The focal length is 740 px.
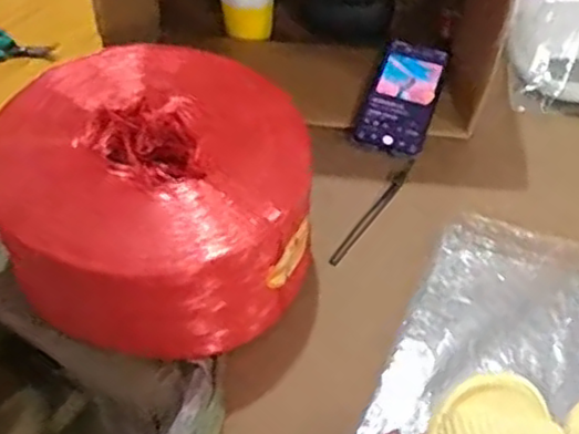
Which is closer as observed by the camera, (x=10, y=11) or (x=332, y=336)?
(x=332, y=336)

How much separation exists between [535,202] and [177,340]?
42.4 cm

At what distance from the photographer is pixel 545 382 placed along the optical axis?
2.011ft

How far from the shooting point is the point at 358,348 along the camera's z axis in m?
0.659

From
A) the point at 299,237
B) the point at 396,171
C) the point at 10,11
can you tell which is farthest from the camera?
the point at 10,11

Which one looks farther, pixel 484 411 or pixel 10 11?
pixel 10 11

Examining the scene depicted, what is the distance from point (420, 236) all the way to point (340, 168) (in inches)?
4.46

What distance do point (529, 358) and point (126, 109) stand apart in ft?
1.360

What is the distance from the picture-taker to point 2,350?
0.777 m

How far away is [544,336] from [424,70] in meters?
0.364

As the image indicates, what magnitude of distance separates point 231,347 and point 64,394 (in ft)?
0.892

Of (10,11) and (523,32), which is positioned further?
(10,11)

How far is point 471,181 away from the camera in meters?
0.797

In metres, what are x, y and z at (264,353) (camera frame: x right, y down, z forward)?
(-0.021, 0.116, 0.631)

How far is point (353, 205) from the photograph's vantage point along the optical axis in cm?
75.4

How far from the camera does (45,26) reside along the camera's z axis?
41.53 inches

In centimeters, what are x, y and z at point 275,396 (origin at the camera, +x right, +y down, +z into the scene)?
(-1.2, 14.7, 60.9)

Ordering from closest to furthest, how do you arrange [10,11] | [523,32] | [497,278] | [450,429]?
1. [450,429]
2. [497,278]
3. [523,32]
4. [10,11]

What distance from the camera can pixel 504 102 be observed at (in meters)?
0.843

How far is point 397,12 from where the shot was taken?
982 mm

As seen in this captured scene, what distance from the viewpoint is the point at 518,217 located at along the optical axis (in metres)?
0.784

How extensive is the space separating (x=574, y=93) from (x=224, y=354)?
51.9 cm

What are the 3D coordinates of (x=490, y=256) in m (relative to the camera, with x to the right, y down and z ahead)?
(0.192, 0.038, 0.699)
